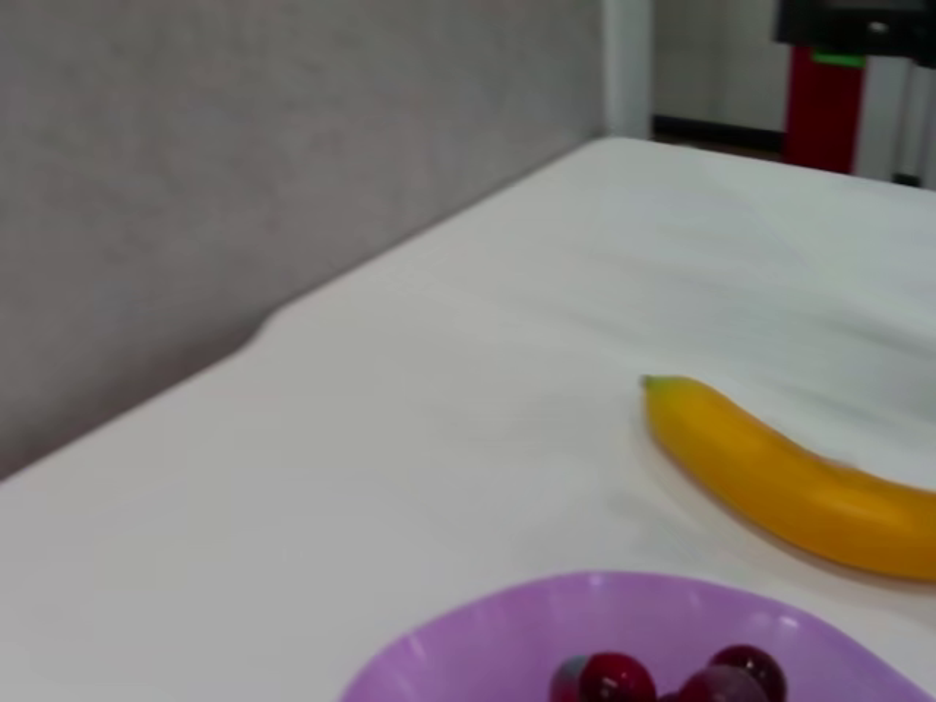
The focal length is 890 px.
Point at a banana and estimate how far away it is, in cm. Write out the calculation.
Location: (789, 477)
Edges: (766, 530), (803, 449)
Size in pixels = √((803 - 766)² + (530 - 449)²) = 89 px
Physical size ≈ 4.3 cm
Depth = focal length · physical size / size in pixels = 890 · 4.3 / 89 = 43.0 cm
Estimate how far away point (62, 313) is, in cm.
53.4
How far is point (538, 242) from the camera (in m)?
0.681
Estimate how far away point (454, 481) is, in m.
0.461
